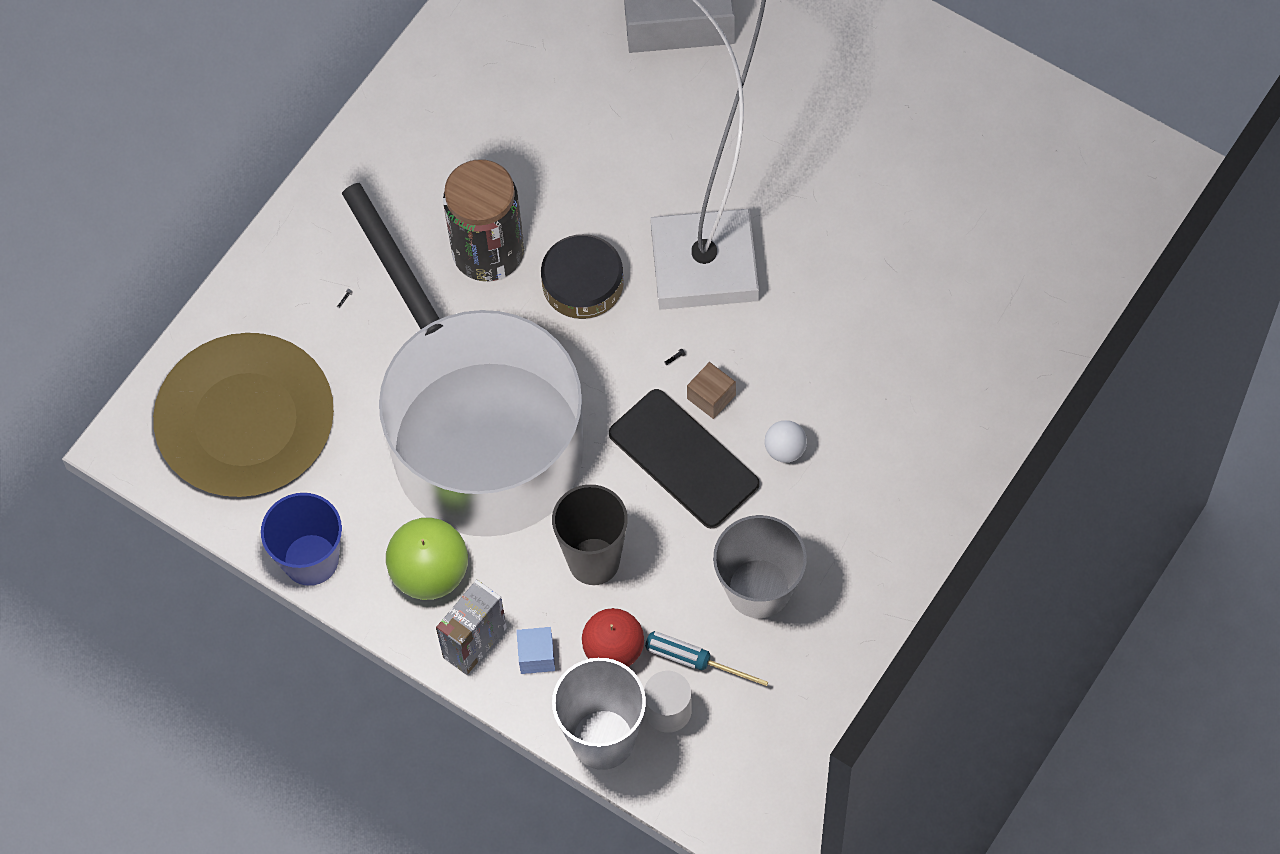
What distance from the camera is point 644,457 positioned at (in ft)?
10.27

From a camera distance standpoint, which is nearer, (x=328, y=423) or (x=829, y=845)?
(x=829, y=845)

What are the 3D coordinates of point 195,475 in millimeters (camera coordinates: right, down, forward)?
(-450, 49, 3126)

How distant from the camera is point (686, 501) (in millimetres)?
3108

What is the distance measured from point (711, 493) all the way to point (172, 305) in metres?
1.28

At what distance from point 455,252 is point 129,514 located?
100.5cm

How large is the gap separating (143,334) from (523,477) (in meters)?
1.16

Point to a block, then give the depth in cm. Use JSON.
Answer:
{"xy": [535, 650], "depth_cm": 301.9}

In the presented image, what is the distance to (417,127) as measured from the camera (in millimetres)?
3306

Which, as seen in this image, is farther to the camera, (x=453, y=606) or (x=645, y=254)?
(x=645, y=254)

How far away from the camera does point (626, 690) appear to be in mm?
2963

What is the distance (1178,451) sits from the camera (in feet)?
10.99

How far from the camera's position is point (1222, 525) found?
3985 mm

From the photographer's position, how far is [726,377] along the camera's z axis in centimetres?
313.5

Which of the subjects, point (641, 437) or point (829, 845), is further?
point (641, 437)

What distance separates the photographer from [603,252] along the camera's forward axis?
319.8cm

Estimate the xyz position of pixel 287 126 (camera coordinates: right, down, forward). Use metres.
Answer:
(-0.487, -0.415, 4.266)

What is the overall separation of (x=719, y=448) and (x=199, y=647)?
107.3cm
